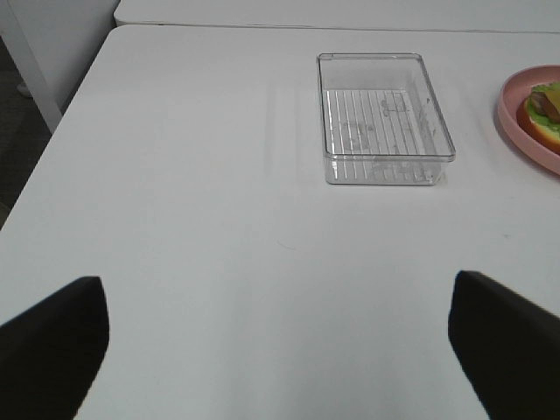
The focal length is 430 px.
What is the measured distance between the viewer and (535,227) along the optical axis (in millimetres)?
442

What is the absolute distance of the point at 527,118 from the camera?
1.710 feet

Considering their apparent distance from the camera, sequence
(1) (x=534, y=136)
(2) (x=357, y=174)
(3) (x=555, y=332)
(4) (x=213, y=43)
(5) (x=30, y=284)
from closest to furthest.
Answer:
(3) (x=555, y=332) → (5) (x=30, y=284) → (2) (x=357, y=174) → (1) (x=534, y=136) → (4) (x=213, y=43)

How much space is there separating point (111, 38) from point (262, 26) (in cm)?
23.5

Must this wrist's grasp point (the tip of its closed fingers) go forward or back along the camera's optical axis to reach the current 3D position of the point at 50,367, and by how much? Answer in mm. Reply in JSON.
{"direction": "back", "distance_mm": 28}

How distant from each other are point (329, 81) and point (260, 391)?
403 mm

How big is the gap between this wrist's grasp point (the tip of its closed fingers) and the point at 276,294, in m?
0.276

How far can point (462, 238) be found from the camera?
0.433 m

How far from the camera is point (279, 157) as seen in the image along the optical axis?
1.659 feet

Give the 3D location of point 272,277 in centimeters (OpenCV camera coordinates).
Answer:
(-0.5, 8.1, 40.1)

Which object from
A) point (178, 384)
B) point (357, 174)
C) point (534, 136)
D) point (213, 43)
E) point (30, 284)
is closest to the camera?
point (178, 384)

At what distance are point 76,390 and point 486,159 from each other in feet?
1.651

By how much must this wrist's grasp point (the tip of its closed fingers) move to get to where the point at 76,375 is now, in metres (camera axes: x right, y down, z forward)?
(-0.048, 0.012, -0.017)

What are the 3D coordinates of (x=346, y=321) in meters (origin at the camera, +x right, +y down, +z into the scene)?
(0.059, 0.113, 0.374)

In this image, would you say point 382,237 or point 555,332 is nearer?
point 555,332

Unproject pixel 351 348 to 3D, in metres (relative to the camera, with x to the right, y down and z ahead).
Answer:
(0.060, 0.130, 0.358)

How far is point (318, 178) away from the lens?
0.486 m

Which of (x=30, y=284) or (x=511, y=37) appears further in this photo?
(x=511, y=37)

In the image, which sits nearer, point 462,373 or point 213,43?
point 462,373

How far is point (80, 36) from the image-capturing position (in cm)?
63.2

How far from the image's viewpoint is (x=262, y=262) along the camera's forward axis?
413 millimetres

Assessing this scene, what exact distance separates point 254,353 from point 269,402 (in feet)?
0.129

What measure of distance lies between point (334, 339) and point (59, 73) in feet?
1.619

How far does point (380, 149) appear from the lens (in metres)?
0.517

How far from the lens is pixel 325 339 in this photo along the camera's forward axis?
0.363 meters

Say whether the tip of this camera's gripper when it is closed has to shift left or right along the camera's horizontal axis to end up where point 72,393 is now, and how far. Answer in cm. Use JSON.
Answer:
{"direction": "left", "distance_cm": 4.8}

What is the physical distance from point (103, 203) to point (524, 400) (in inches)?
17.23
